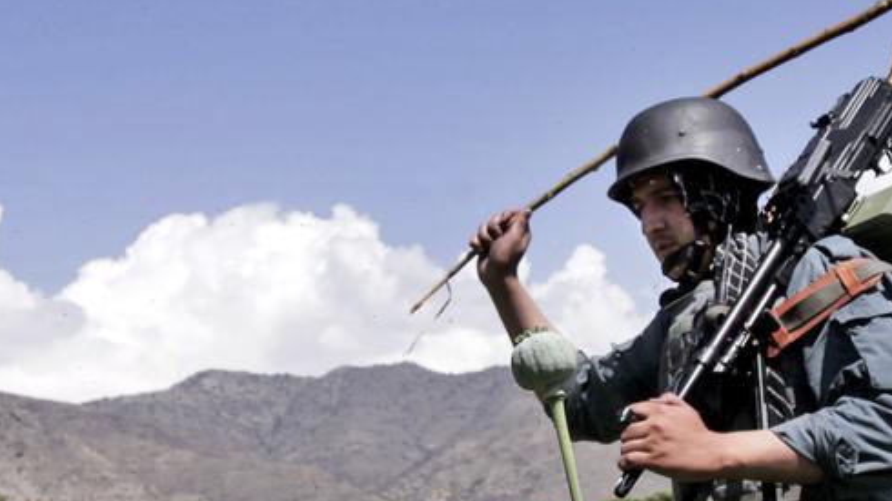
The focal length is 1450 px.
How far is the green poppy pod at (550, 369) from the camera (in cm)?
182.1
